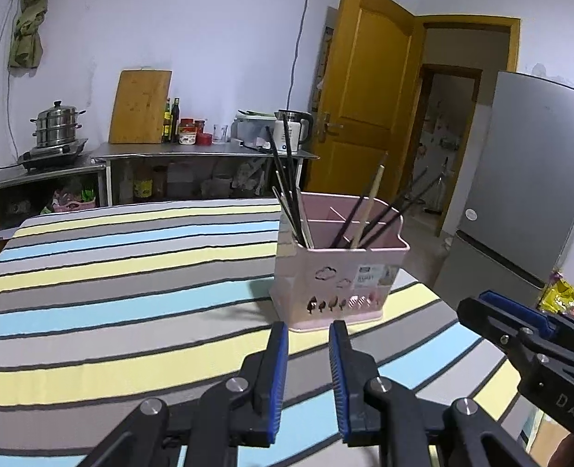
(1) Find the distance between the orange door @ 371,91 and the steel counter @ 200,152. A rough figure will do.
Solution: approximately 1.1 m
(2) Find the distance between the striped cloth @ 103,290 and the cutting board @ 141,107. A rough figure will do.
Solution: approximately 1.4 m
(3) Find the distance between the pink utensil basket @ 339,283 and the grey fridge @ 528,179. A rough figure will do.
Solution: approximately 1.0 m
